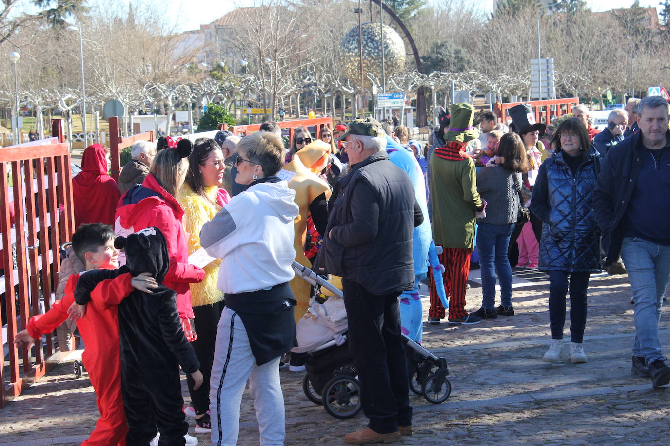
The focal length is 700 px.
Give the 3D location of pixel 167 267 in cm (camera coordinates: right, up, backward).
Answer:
(-83, -22, -348)

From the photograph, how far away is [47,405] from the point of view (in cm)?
483

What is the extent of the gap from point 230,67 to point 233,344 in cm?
7259

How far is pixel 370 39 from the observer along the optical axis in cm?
3362

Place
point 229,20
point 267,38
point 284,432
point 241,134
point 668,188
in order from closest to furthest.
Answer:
point 284,432
point 668,188
point 241,134
point 267,38
point 229,20

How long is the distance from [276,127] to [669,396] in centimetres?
421

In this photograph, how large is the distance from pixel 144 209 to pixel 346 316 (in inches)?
53.6

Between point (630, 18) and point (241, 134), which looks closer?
point (241, 134)

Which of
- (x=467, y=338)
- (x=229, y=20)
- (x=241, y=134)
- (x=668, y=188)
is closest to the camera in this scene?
(x=668, y=188)

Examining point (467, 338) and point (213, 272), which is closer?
point (213, 272)

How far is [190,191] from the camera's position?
14.0ft

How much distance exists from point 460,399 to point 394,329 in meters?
1.01

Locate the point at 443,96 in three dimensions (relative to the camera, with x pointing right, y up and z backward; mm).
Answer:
(10477, 12274, -67688)

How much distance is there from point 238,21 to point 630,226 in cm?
3292

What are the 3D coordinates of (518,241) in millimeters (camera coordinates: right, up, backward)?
(2534, -259, -9633)

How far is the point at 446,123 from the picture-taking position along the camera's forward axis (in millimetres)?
7887

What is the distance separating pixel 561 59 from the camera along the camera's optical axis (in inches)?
2223

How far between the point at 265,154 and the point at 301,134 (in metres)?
4.25

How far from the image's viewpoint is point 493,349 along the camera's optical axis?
19.1ft

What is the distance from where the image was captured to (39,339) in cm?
371

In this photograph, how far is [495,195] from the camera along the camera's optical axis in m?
6.73

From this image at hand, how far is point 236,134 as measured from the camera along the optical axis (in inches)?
397

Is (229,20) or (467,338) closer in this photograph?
(467,338)
